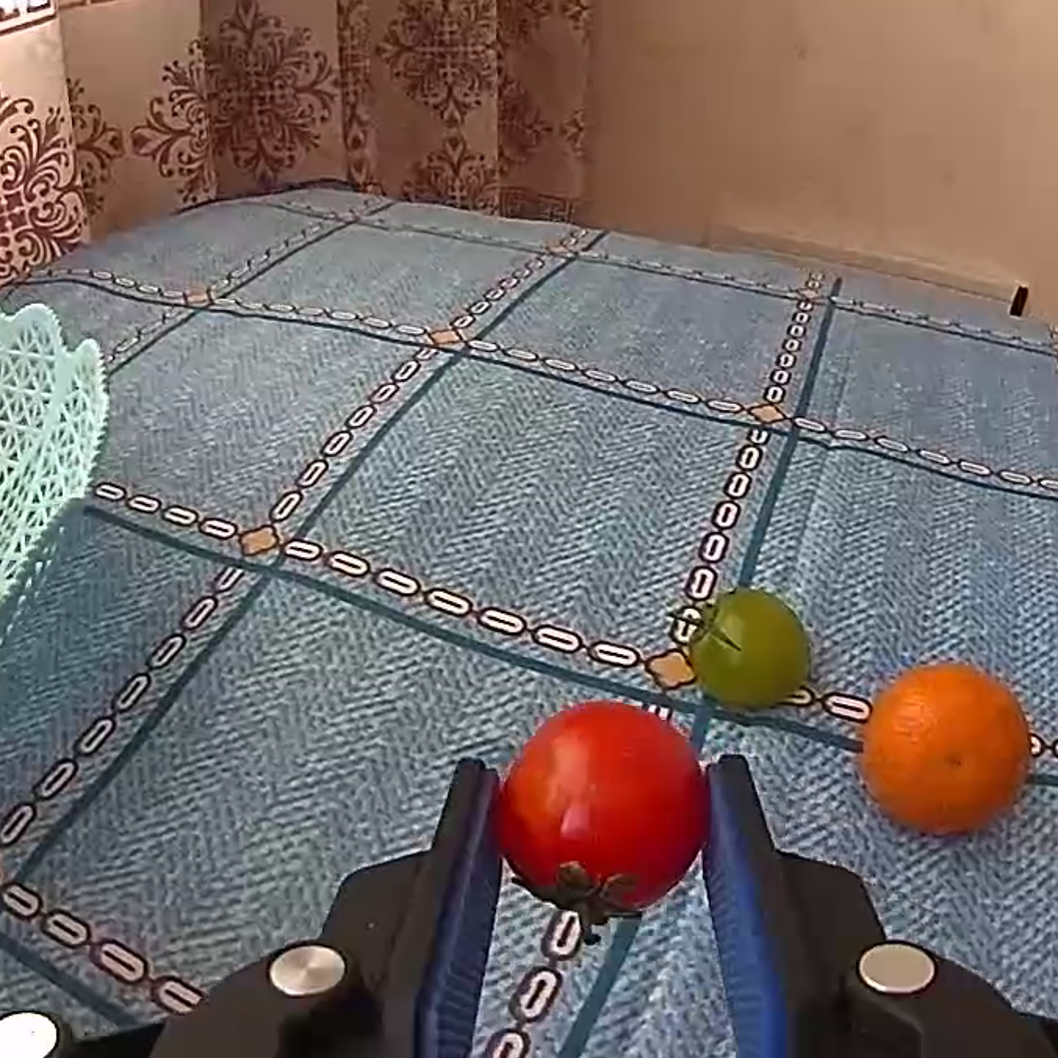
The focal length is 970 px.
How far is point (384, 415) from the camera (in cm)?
32.4
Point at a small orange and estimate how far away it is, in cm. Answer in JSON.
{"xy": [944, 741], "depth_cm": 19.8}
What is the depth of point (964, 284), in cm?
111.1
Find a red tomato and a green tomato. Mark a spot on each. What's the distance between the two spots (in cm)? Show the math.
Red tomato: pixel (606, 791), depth ≈ 11.0 cm
Green tomato: pixel (753, 648), depth ≈ 23.0 cm
Gap in the image plane ≈ 3.6 cm
Depth gap = 23.0 - 11.0 = 12.0 cm
Distance = √(gap in the image plane² + depth gap²) = √(3.6² + 12.0²) = 12.5 cm
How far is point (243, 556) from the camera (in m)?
0.271
